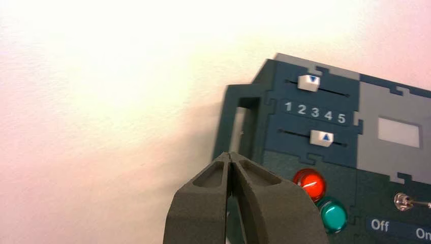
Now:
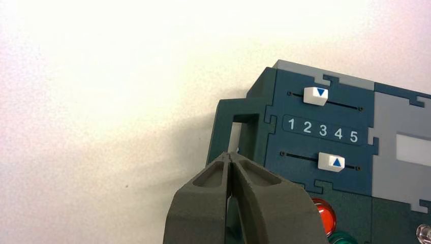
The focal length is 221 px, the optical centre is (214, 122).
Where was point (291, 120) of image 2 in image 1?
[288, 103]
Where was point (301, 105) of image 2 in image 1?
[296, 91]
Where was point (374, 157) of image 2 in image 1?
[359, 136]
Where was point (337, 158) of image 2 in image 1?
[326, 134]
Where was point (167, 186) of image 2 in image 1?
[178, 165]
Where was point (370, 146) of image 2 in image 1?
[356, 127]
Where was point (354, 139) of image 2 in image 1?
[342, 120]
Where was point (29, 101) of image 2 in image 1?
[57, 89]
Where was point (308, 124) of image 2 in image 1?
[302, 107]
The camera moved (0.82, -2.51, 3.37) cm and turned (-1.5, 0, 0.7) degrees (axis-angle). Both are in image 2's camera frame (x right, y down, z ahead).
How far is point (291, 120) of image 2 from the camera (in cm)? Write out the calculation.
In image 1: (288, 103)
Lens distortion: small
Corrected for the turn = (288, 103) rotated by (1.5, 0, -0.7) degrees = (288, 96)
Parallax in y = 96 - 120 = -24 px
Pixels from centre = 96 - 122 = -26 px
Depth = (focal length * move down - pixels from centre * move ahead) / parallax = (221 * (-2.51) - (-26) * 3.37) / (-24) = (-554.71 - (-87.62)) / (-24) = -467.09 / (-24) = 19.5 cm
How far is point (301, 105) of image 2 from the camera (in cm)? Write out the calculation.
In image 1: (296, 91)
Lens distortion: small
Corrected for the turn = (296, 91) rotated by (1.5, 0, -0.7) degrees = (296, 84)
Parallax in y = 84 - 105 = -21 px
Pixels from centre = 84 - 122 = -38 px
Depth = (focal length * move down - pixels from centre * move ahead) / parallax = (221 * (-2.51) - (-38) * 3.37) / (-21) = (-554.71 - (-128.06)) / (-21) = -426.65 / (-21) = 20.3 cm
